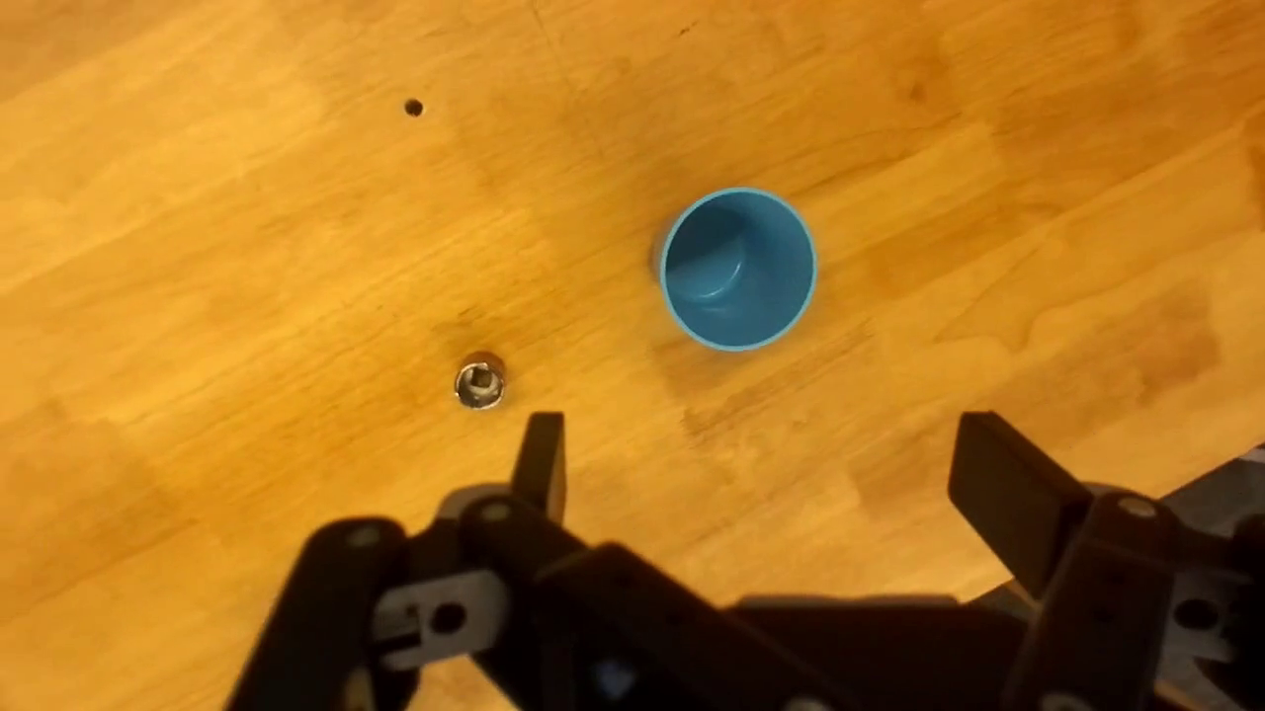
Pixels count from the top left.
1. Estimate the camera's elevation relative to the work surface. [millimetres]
around 406 millimeters
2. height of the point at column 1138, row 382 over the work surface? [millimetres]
around 0 millimeters
